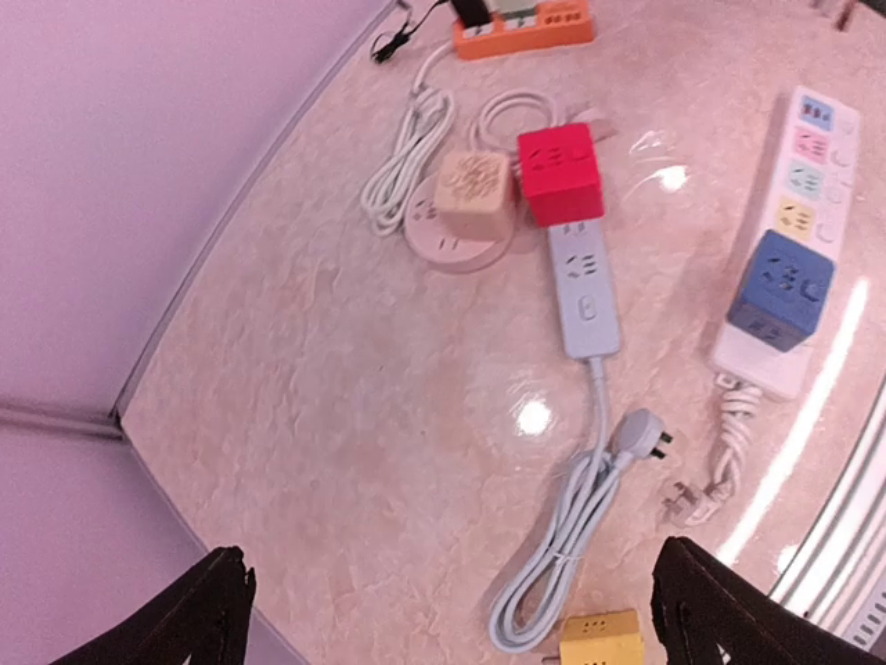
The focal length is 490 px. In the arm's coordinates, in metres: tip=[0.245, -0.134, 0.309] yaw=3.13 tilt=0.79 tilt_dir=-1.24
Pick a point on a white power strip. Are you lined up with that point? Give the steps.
White power strip: at (813, 176)
Where the gripper would land if lowered straight down: (569, 493)
Offset right in the image ~ 0.248 m
Offset up in the image ~ 0.235 m
Image right, in the arm's axes = (cos(yaw), sin(yaw)) = (cos(3.13), sin(3.13)) = (-1.000, 0.012)
Image up, in the arm's axes = (-sin(yaw), cos(yaw)) = (-0.012, -1.000)
Move = offset right * image right + offset up * image up = 0.248 * (-1.000, 0.012) + 0.235 * (-0.012, -1.000) = (-0.251, -0.232) m
Goal = tip + move = (0.245, -0.134) + (-0.251, -0.232) = (-0.006, -0.366) m
Distance to move = sqrt((-0.251)**2 + (-0.232)**2) = 0.342 m
Lined up (within 0.02 m)? 0.342 >= 0.02, so no
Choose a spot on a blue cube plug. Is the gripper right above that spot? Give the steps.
Blue cube plug: at (777, 308)
Where the gripper would land if lowered straight down: (569, 493)
Offset right in the image ~ 0.156 m
Offset up in the image ~ 0.107 m
Image right, in the arm's axes = (cos(yaw), sin(yaw)) = (cos(3.13), sin(3.13)) = (-1.000, 0.012)
Image up, in the arm's axes = (-sin(yaw), cos(yaw)) = (-0.012, -1.000)
Move = offset right * image right + offset up * image up = 0.156 * (-1.000, 0.012) + 0.107 * (-0.012, -1.000) = (-0.157, -0.105) m
Goal = tip + move = (0.245, -0.134) + (-0.157, -0.105) = (0.088, -0.239) m
Distance to move = sqrt((-0.157)**2 + (-0.105)**2) = 0.189 m
Lined up (within 0.02 m)? 0.189 >= 0.02, so no
